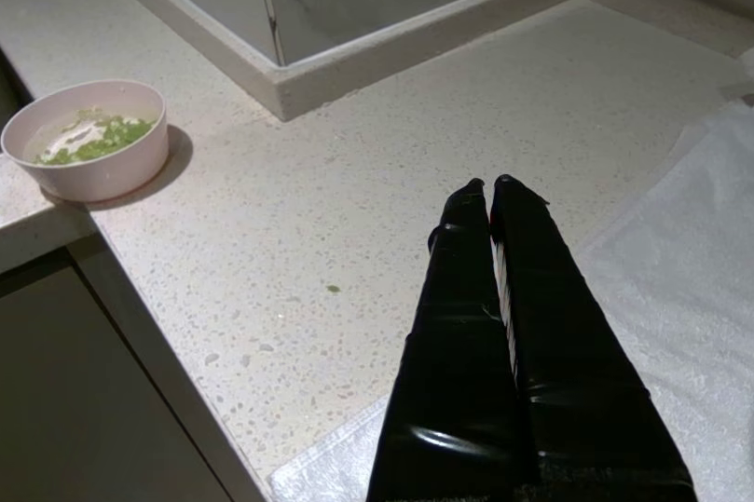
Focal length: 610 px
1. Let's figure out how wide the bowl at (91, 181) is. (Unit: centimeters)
11.2 cm.
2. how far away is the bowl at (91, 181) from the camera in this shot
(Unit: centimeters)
42.8 cm.
